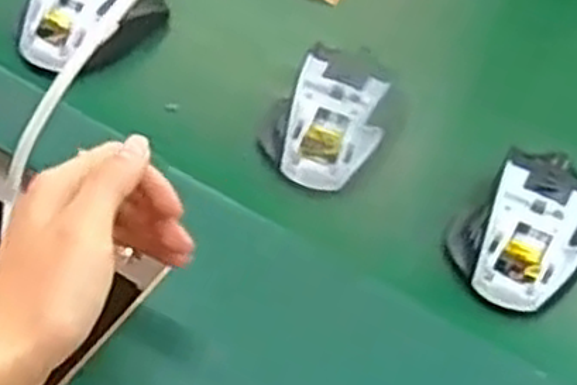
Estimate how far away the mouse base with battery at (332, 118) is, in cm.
58.2
